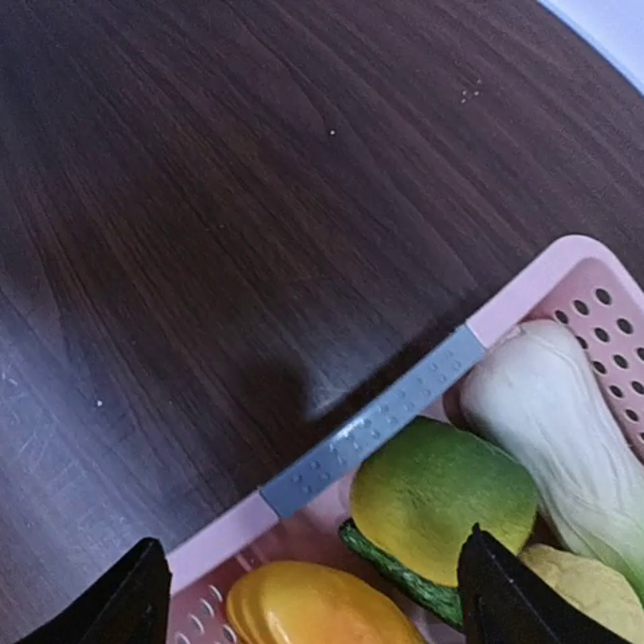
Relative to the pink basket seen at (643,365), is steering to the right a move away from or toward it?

toward

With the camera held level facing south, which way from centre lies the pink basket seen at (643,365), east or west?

west

